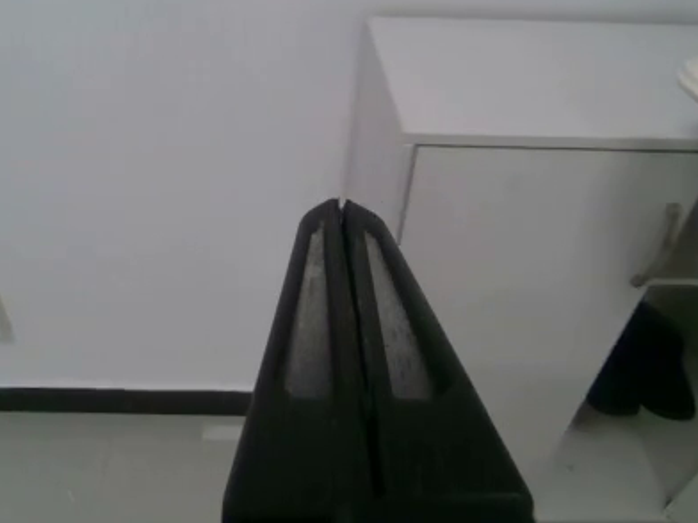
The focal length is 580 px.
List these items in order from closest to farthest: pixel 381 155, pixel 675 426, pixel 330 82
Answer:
pixel 381 155
pixel 330 82
pixel 675 426

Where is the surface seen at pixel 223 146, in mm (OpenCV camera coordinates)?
(-156, -141, 700)

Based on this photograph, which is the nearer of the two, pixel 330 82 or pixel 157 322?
pixel 330 82

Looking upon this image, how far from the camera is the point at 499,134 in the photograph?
0.410 metres

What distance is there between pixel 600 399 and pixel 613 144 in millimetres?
432

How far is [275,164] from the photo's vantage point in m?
0.723

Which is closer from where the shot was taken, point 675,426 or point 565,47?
point 565,47

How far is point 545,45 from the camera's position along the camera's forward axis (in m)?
0.556

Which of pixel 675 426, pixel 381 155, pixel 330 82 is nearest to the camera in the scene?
pixel 381 155

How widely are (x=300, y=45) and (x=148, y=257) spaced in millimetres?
372

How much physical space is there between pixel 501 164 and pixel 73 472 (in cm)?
89.6

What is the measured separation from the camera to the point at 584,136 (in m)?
0.419

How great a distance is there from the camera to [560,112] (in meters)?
0.438

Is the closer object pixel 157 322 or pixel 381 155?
pixel 381 155

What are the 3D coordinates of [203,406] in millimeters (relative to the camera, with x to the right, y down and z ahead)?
(-263, 261, 1032)

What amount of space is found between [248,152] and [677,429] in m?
0.714

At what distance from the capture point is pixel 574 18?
640mm

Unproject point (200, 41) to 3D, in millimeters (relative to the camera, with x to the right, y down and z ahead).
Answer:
(-163, -240, 614)

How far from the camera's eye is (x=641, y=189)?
0.457m

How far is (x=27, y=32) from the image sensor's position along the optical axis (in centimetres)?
58.9

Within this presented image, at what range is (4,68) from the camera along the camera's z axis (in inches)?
24.03

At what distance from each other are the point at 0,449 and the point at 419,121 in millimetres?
963

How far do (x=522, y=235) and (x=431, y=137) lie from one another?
0.124m
